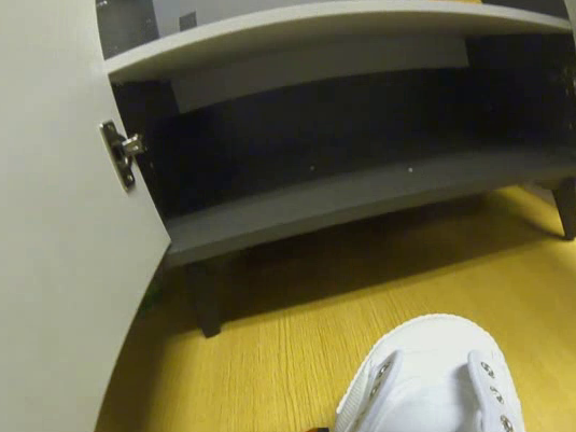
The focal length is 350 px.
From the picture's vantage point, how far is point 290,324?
337 mm

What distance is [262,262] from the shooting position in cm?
45.8

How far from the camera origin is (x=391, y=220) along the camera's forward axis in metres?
0.476

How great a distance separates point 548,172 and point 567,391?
233 millimetres

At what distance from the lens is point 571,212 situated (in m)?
0.316

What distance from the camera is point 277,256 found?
0.461m

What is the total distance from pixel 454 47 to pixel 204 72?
0.391 m

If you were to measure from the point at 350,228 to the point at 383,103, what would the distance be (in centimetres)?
23.0

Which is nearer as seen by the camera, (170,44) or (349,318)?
(170,44)

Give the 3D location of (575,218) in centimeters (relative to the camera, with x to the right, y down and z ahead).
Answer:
(34.8, -1.5, 31.6)

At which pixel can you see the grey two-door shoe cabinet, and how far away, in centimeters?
[335, 19], 25.2 centimeters

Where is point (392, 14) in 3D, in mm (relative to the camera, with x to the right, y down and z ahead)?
(79, -202, 239)

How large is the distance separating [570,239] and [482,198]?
164 millimetres

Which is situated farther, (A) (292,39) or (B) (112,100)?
(A) (292,39)

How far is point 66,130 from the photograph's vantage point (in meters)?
0.180

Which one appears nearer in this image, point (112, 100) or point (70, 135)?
point (70, 135)

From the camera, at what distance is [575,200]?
308 mm

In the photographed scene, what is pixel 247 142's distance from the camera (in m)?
0.511
